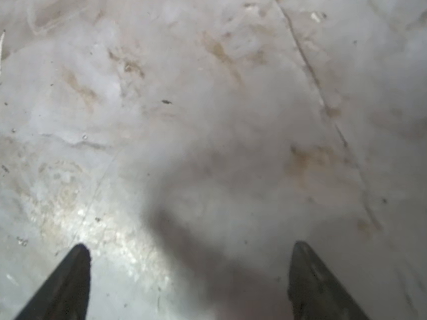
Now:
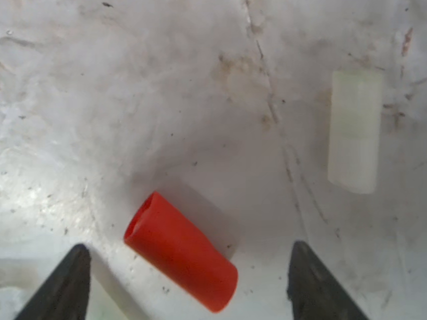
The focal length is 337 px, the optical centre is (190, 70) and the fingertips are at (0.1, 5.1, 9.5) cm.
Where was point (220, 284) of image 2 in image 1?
out of view
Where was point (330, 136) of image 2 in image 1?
out of view
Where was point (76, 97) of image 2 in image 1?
[144, 198]
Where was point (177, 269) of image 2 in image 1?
out of view
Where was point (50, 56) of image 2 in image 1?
[118, 157]
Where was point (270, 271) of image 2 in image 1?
out of view
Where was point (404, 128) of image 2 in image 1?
out of view
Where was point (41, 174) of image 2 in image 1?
[117, 281]
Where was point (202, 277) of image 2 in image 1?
out of view
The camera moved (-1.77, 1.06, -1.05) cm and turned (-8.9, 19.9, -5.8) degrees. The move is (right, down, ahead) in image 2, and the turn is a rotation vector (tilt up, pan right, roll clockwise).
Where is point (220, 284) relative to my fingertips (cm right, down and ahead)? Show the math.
Same point in image 1: out of view, so can't triangulate
Depth by eye ≈ 11.2 cm
Right of the camera ≈ 1.0 cm
Down from the camera ≈ 6.7 cm
From the fingertips = (right, down, depth) − fingertips = (1.0, 6.7, 11.2) − (0.1, 5.1, 9.5) = (0.9, 1.6, 1.7) cm
If I closed now, would that point be between the fingertips? no
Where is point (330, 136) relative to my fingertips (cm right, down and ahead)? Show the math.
Same point in image 1: out of view, so can't triangulate
Depth by eye ≈ 11.9 cm
Right of the camera = (x − centre x) × depth ÷ focal length = (330 − 190) × 11.9 ÷ 337 = 4.9 cm
Down from the camera = (y − centre y) × depth ÷ focal length = (136 − 70) × 11.9 ÷ 337 = 2.3 cm
From the fingertips = (right, down, depth) − fingertips = (4.9, 2.3, 11.9) − (0.1, 5.1, 9.5) = (4.8, -2.8, 2.4) cm
If I closed now, would that point be between the fingertips? no
